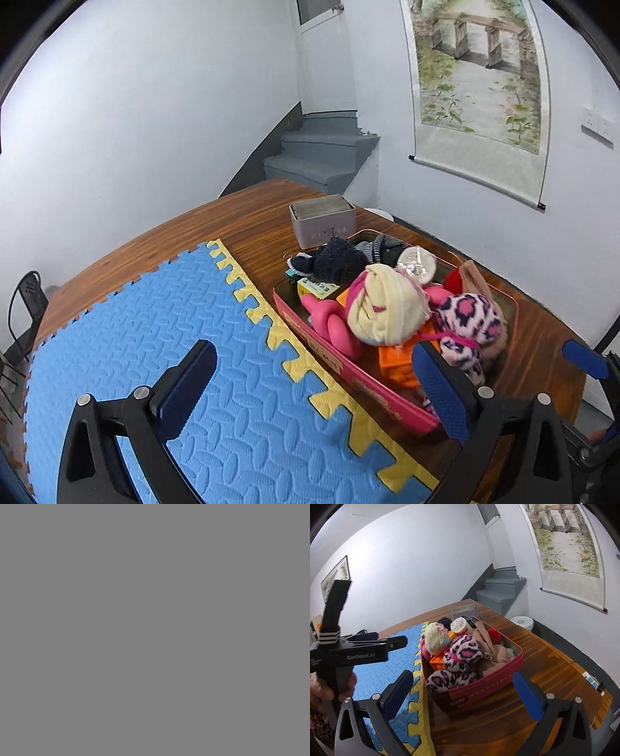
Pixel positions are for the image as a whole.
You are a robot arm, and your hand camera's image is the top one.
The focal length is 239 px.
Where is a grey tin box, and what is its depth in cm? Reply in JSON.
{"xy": [324, 226], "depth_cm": 40.6}
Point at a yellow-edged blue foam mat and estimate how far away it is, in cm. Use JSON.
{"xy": [162, 329], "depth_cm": 27.6}
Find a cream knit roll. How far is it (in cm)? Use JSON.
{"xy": [382, 309], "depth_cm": 17.0}
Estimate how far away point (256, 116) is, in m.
1.636
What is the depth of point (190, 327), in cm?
27.6
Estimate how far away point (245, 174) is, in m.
1.870
